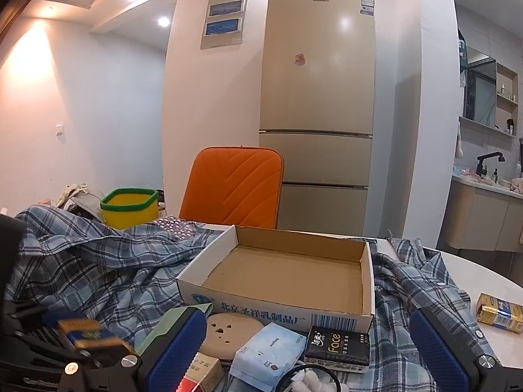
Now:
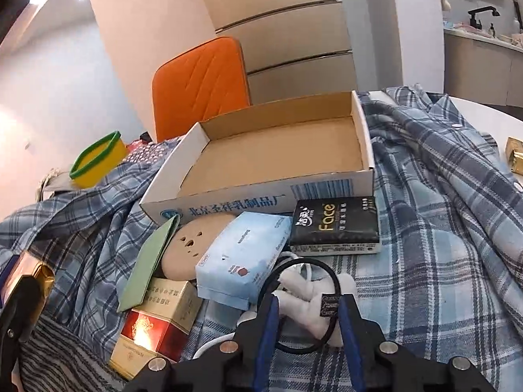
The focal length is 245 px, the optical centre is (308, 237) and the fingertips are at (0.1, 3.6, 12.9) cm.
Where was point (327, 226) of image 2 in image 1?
[333, 349]
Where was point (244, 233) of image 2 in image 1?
[274, 340]
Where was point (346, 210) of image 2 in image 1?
[348, 341]
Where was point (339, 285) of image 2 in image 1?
[340, 390]
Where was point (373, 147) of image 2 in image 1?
[375, 296]
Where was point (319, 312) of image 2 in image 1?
out of view
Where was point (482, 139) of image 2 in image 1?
[458, 296]
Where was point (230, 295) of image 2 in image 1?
[260, 380]
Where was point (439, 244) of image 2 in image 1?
[409, 372]
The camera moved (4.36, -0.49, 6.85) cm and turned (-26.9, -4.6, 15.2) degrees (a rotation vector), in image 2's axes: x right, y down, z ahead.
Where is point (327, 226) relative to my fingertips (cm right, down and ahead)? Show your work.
Match in image 1: (333, 349)
Lens distortion: too large to triangulate
Depth ≈ 17.0 cm
Right of the camera = (x - centre x) * depth / focal length = (327 - 308) * 17.0 / 245 = 1.3 cm
Down from the camera = (y - centre y) * depth / focal length = (226 - 237) * 17.0 / 245 = -0.8 cm
Offset = (right, down, depth) - fingertips = (1.3, -0.8, 17.0) - (0.1, 3.6, 12.9) = (1.2, -4.4, 4.1) cm
Between the fingers? no
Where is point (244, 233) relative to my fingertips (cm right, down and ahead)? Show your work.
Match in image 1: (274, 340)
Lens distortion: small
With the camera's turn undone = (274, 340) rotated by (26.9, 4.6, -15.2) degrees = (307, 223)
Disparity in x = 307 - 244 = 63 px
Pixels from centre = 307 - 308 = -1 px
Depth = (focal length * move right - pixels from centre * move ahead) / disparity = (245 * 4.36 - (-1) * 6.85) / 63 = (1068.2 - (-6.85)) / 63 = 1075.05 / 63 = 17.1 cm
Right of the camera = (x - centre x) * depth / focal length = (244 - 308) * 17.1 / 245 = -4.5 cm
Down from the camera = (y - centre y) * depth / focal length = (233 - 237) * 17.1 / 245 = -0.3 cm
Offset = (right, down, depth) - fingertips = (-4.5, -0.3, 17.1) - (0.1, 3.6, 12.9) = (-4.6, -3.9, 4.2) cm
Between the fingers? no
